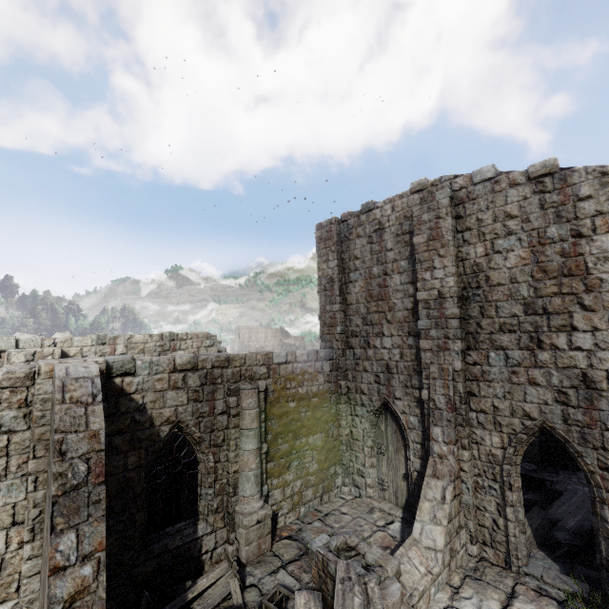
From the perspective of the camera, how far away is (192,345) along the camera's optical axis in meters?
13.0

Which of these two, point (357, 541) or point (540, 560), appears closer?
point (357, 541)

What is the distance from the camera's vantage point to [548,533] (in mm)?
9812

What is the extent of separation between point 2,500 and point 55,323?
3561 inches

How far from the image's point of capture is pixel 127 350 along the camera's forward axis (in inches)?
454

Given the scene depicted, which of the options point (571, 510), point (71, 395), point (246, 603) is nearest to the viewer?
point (71, 395)

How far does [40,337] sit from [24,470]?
4.85m

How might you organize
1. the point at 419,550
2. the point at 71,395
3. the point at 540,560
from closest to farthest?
the point at 71,395 → the point at 419,550 → the point at 540,560

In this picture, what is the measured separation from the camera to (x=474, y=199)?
975 cm

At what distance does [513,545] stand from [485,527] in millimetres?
711

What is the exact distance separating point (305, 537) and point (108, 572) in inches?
220

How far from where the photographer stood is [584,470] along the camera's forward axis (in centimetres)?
754

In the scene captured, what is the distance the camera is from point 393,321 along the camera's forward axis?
11703 mm

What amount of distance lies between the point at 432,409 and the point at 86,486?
9093 mm

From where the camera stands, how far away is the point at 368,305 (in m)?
12.6

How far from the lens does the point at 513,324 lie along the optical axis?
877 cm

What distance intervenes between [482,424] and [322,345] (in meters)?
6.91

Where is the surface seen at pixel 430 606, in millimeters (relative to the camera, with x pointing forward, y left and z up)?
(7328, -3034, -7271)

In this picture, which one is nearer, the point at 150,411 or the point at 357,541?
the point at 357,541

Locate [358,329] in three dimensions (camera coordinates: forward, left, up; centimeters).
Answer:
(1299, -229, -108)

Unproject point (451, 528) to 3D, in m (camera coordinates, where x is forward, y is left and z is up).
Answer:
(8.52, -4.11, -6.27)

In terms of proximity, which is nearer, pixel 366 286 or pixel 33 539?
pixel 33 539

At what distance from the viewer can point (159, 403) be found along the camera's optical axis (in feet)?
27.6
